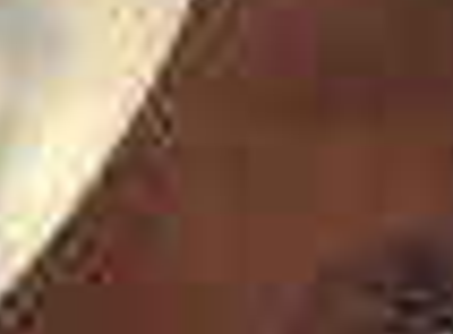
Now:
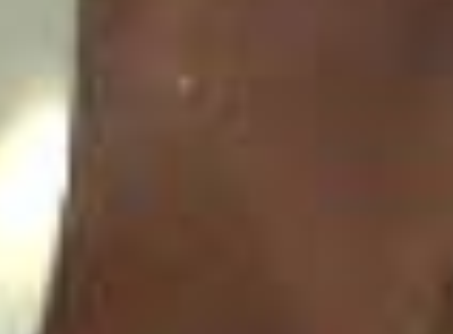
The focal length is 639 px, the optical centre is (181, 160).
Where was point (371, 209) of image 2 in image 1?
[267, 197]
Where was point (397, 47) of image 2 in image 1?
[319, 62]
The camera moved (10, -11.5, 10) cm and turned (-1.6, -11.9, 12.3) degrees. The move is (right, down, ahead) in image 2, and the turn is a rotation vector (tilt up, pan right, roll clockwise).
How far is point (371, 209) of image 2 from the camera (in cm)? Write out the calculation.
Match in image 1: (267, 197)
Lens distortion: too large to triangulate
Depth ≈ 112.0 cm
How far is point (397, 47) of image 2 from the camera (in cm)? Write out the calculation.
Match in image 1: (319, 62)
Lens distortion: too large to triangulate
Depth ≈ 108.5 cm
